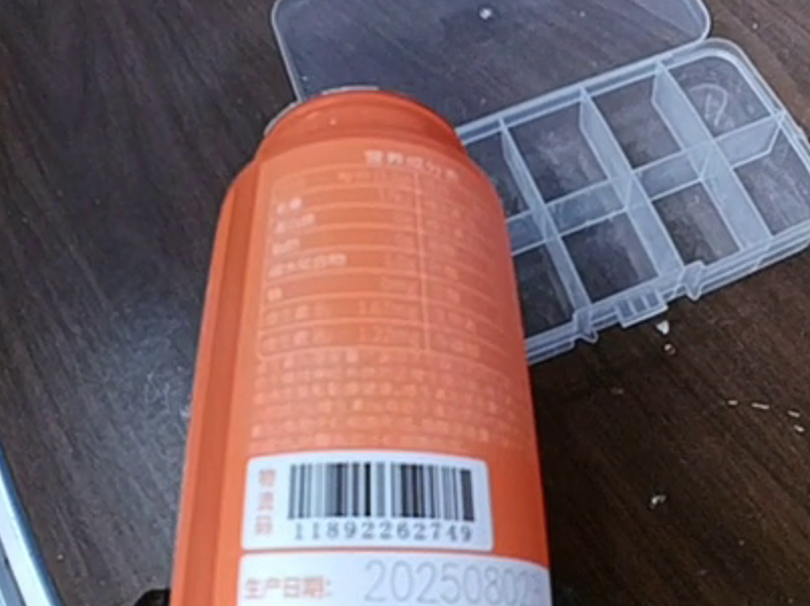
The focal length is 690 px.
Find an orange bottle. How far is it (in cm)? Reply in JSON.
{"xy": [363, 600], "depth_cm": 6.4}
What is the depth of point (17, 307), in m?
0.227
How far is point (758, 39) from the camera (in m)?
0.189
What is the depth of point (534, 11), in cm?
21.8
